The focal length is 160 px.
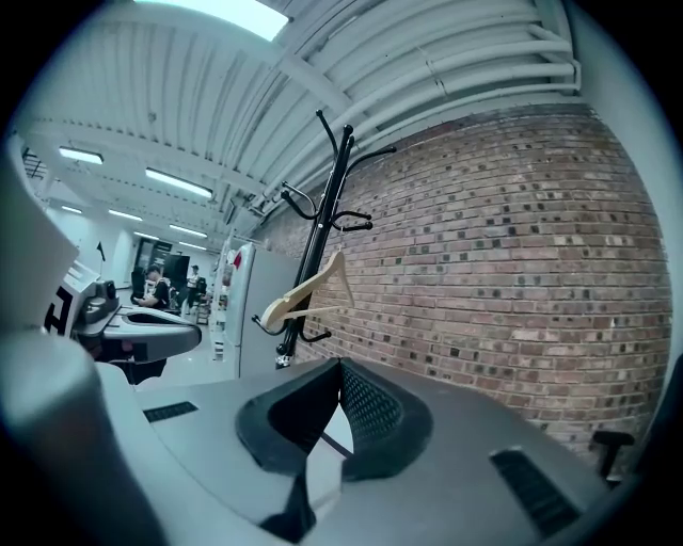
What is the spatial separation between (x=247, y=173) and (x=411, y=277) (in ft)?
9.033

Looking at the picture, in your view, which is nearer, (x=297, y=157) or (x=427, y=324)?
(x=427, y=324)

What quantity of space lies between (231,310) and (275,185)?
1.597 m

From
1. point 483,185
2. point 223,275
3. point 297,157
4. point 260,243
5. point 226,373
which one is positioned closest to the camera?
point 483,185

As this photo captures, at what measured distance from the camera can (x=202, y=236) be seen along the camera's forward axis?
3855 mm

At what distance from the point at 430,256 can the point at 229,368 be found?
1.745 metres

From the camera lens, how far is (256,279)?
3.970ft

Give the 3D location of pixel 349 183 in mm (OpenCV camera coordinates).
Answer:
(63, -881, 1449)

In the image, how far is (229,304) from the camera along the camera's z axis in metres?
1.330

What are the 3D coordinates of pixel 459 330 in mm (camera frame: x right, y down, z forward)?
(551, 264, 645)

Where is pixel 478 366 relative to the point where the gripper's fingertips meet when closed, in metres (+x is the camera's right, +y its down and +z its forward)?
(0.619, 0.363, 0.435)

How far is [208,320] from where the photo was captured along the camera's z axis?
10.576ft

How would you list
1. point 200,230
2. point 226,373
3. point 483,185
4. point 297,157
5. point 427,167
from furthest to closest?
point 200,230, point 297,157, point 226,373, point 427,167, point 483,185

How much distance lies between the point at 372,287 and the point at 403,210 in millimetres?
550

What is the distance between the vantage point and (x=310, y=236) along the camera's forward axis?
1.429 feet

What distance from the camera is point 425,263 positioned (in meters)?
0.834

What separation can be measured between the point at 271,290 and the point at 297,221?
3.636 feet

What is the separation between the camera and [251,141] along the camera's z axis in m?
1.507

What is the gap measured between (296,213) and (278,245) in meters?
0.552

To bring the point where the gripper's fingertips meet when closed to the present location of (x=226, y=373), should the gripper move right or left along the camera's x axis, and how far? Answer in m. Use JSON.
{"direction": "left", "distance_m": 1.092}

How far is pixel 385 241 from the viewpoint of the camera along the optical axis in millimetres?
1039

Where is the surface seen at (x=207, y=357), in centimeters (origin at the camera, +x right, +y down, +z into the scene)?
(-197.5, 122.0, 178.8)

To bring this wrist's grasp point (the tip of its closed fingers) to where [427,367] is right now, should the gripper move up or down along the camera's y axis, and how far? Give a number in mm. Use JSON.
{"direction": "down", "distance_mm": 423}

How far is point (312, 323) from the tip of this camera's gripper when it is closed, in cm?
137.1

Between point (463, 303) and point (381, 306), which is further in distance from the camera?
point (381, 306)

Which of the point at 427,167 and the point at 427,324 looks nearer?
the point at 427,324

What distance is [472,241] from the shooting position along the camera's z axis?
677 millimetres
